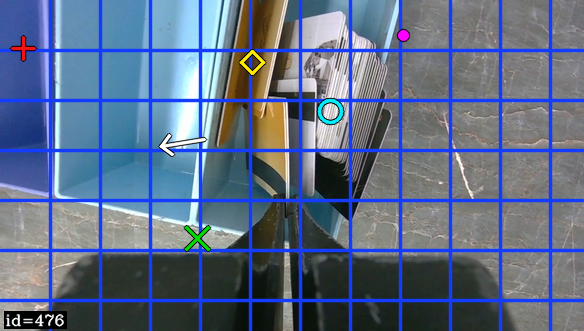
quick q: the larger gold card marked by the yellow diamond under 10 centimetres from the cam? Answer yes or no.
no

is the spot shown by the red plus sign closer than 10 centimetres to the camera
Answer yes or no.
no

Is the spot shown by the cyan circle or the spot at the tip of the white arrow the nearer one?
the spot shown by the cyan circle

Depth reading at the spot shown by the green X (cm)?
23.6 centimetres

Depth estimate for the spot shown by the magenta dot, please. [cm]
19.3 centimetres

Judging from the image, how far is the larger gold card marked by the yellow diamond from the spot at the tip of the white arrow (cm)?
9.9 centimetres

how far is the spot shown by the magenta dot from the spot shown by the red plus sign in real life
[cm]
24.8 centimetres

